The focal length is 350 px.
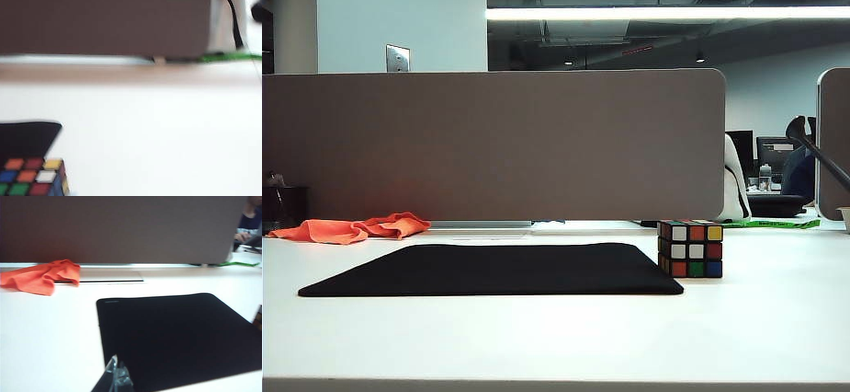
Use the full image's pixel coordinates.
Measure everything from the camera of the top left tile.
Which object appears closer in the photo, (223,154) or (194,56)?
(223,154)

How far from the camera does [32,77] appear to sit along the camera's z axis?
28.84 inches

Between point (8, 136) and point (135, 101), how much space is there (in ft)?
0.672

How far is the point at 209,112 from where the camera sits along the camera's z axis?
566 mm

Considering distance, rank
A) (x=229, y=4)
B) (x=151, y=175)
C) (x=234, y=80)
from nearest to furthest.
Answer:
(x=151, y=175) → (x=234, y=80) → (x=229, y=4)

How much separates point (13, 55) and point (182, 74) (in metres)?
0.374

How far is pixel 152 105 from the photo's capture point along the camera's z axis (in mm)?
596

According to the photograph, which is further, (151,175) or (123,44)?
(123,44)

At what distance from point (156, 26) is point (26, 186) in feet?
1.490

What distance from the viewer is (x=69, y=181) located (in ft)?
1.442

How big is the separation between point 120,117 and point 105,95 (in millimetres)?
85

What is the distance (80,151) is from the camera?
493 millimetres

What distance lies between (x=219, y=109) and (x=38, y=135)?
282mm

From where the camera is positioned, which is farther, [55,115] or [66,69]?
[66,69]

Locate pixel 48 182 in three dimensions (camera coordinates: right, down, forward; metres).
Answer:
(-0.077, 0.080, 0.351)

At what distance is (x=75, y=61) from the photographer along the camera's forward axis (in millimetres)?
803

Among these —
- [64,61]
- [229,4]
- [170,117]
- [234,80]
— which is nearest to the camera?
[170,117]

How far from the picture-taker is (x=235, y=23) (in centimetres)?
74.9

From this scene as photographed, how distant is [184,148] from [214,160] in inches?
1.86

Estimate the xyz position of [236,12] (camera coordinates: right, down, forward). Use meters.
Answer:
(0.226, -0.185, 0.742)

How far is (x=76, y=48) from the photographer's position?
764mm

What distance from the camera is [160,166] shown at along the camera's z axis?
1.480ft

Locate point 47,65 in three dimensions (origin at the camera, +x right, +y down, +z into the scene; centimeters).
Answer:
(-17.6, -6.8, 78.2)
